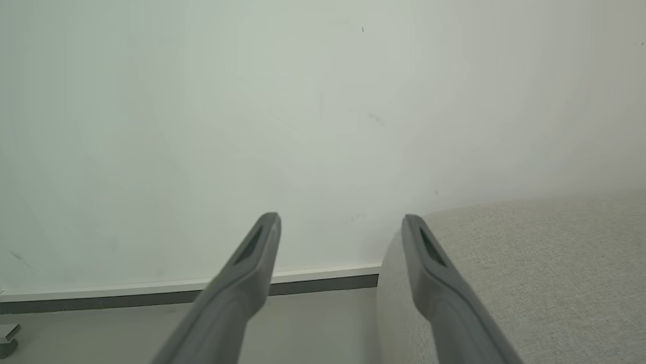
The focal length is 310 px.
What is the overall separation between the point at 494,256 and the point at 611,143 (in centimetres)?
55.3

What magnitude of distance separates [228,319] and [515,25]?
0.68 metres

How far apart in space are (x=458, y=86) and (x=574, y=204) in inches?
12.43

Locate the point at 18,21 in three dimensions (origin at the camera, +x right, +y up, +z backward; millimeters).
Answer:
(-546, 286, -581)

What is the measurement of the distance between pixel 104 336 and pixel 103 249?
0.21 meters

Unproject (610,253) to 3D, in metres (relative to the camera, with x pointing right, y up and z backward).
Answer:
(0.287, -0.071, -0.277)

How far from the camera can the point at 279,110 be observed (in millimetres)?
627

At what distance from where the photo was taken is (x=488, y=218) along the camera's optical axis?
39.0 centimetres

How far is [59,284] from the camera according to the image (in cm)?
80.6

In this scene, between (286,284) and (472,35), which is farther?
(286,284)

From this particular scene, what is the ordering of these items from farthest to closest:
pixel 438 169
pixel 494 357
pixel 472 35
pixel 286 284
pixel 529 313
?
pixel 286 284 → pixel 438 169 → pixel 472 35 → pixel 529 313 → pixel 494 357

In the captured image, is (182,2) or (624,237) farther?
(182,2)

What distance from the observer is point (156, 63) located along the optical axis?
603 millimetres

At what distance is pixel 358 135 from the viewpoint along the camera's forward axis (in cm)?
64.1

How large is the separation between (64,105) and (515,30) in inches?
34.09

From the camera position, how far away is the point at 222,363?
0.07 m

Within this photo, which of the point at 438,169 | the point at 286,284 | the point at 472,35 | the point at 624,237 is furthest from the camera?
the point at 286,284

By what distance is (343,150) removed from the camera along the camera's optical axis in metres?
0.66

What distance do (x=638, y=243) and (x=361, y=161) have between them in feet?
1.52

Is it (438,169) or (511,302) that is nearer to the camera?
(511,302)

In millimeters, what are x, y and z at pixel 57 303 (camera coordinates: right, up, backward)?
(-696, -317, -817)

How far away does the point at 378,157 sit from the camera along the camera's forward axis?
0.66m

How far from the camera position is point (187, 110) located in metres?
0.63
